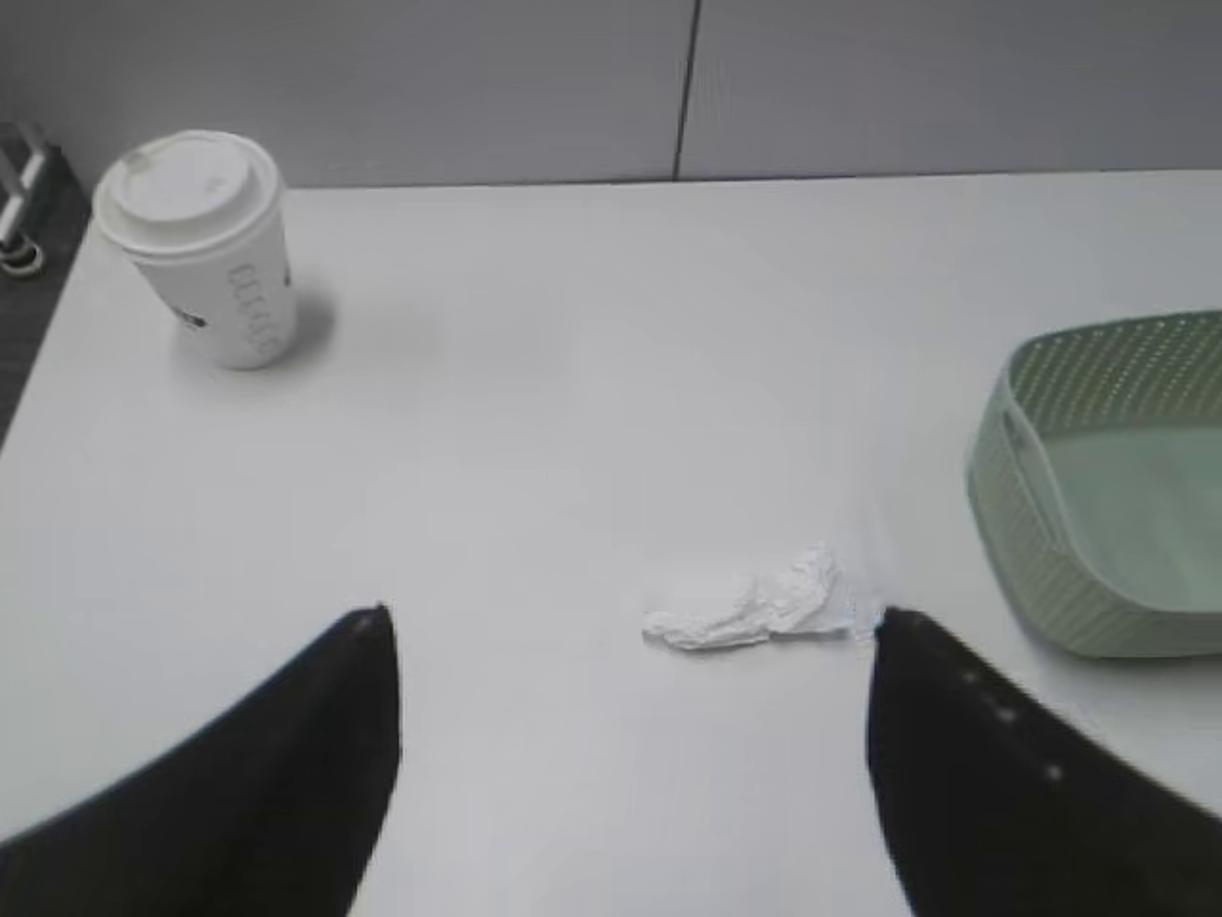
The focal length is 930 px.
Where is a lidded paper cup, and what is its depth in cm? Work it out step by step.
Location: (205, 245)
Endpoints: (143, 143), (296, 331)
Size in pixels = sqrt((296 - 143)^2 + (331 - 143)^2) = 242 px
Real size: about 12.5 cm
Depth = focal length * real size / size in pixels = 930 * 12.5 / 242 = 48.0 cm
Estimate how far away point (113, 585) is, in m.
0.471
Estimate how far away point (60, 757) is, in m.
0.425
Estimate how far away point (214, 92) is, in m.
0.566
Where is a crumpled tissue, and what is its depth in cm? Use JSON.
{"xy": [755, 602], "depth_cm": 46.4}
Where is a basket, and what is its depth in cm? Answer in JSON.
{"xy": [1108, 490], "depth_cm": 51.5}
